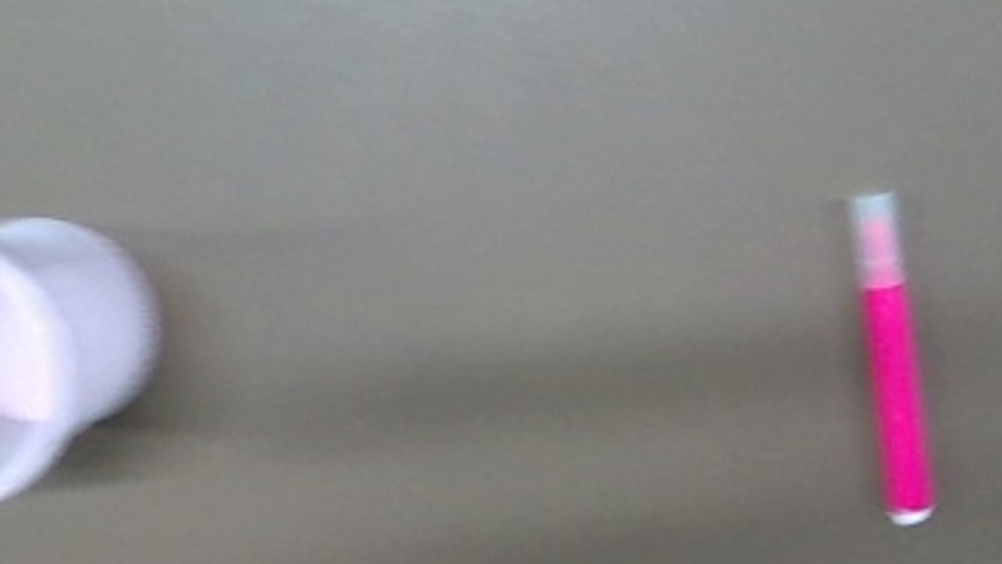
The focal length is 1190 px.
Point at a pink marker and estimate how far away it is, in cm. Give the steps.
Position in the image: (874, 213)
Endpoints: (872, 193), (912, 522)
Size in the image = √((912 - 872)² + (522 - 193)²) = 331 px
True size ≈ 13.2 cm
Depth = focal length × true size / size in the image = 1190 × 13.2 / 331 = 47.5 cm
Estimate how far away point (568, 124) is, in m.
0.445
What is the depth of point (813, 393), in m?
0.470
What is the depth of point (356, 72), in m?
0.440
